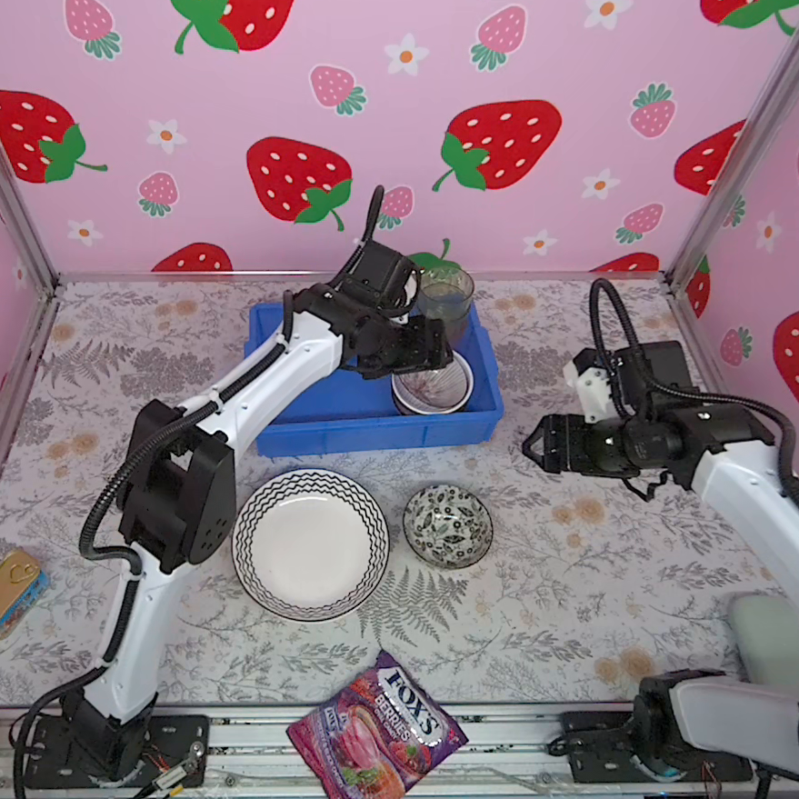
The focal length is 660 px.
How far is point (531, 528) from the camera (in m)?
0.931
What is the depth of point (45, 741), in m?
0.759
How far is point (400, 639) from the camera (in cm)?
84.0
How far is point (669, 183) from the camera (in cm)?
112.4
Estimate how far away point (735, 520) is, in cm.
54.3
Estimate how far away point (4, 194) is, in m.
1.095
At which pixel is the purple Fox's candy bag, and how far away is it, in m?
(380, 734), 0.751 m
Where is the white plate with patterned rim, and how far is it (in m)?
(309, 544), 0.895 m
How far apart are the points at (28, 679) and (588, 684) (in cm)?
68.1
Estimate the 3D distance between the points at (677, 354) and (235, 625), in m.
0.614
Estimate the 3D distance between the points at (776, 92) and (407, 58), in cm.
54.2
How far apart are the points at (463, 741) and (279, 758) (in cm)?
21.1
